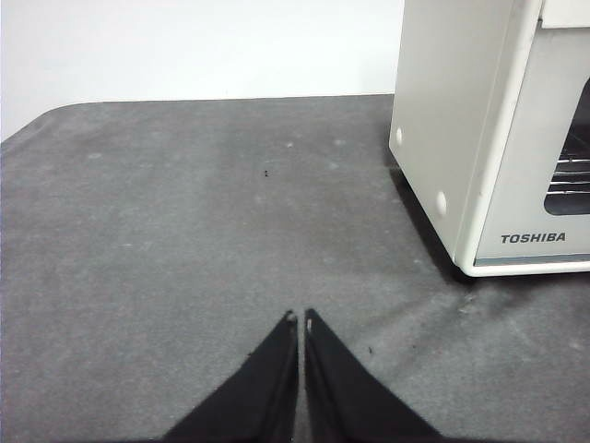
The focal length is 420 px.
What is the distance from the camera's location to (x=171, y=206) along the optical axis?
41.1 centimetres

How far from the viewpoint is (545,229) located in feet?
0.856

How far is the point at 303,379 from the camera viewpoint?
20.5 centimetres

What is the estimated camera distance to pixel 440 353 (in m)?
0.256

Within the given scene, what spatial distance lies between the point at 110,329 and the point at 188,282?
0.200ft

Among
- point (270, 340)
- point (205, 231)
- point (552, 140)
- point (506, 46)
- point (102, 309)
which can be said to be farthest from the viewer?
point (205, 231)

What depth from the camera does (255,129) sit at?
0.585 metres

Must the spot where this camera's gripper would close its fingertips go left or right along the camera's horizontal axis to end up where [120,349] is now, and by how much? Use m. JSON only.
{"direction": "left", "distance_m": 0.115}

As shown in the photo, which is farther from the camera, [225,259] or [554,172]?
[225,259]

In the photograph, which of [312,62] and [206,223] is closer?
[206,223]

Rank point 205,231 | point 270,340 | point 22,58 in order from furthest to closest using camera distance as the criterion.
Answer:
point 22,58 > point 205,231 > point 270,340

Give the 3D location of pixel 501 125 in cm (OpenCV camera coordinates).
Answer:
(10.4, -5.0, 21.9)

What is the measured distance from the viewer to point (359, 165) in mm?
481

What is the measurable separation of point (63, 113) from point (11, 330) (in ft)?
1.584

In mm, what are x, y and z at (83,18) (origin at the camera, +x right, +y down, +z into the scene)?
(-324, -301, 623)

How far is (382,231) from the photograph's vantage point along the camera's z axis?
369 mm

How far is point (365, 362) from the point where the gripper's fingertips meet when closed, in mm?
144

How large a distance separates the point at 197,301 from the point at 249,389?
0.757 ft

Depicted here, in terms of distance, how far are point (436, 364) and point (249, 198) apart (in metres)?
0.242

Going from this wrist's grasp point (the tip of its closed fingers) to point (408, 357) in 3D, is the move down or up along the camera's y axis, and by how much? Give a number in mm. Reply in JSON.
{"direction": "down", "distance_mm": 52}

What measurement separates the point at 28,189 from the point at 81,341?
0.255 m

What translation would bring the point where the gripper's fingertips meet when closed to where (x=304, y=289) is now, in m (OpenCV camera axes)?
(0.001, 0.020, 0.185)

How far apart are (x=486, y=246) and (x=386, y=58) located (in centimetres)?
50.1

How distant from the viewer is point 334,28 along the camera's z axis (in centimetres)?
65.1

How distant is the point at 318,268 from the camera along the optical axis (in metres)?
0.327

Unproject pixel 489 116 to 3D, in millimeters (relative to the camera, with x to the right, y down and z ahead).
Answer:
(100, -56, 224)

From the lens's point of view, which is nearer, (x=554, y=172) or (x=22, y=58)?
(x=554, y=172)
